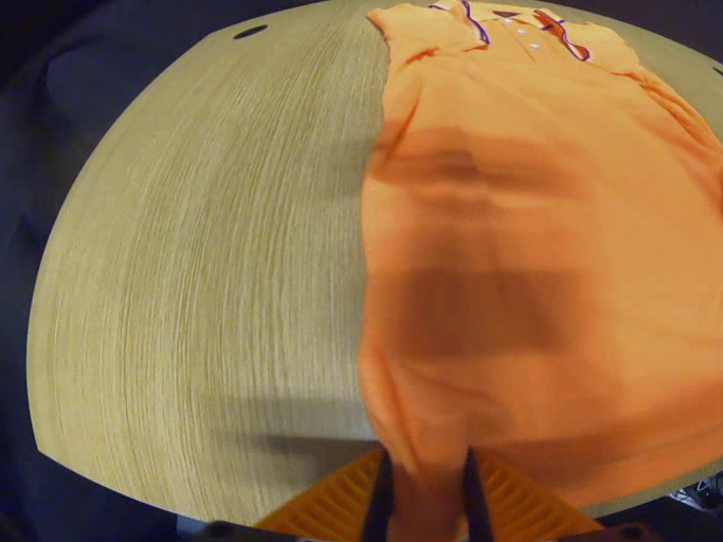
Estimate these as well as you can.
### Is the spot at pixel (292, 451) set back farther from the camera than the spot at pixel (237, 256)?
no

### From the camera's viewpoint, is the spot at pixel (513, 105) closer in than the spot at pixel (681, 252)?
no

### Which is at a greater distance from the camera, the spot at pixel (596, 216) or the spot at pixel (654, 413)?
the spot at pixel (596, 216)

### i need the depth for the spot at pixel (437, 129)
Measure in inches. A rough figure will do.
7 inches

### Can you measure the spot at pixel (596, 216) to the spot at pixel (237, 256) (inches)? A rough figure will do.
8 inches

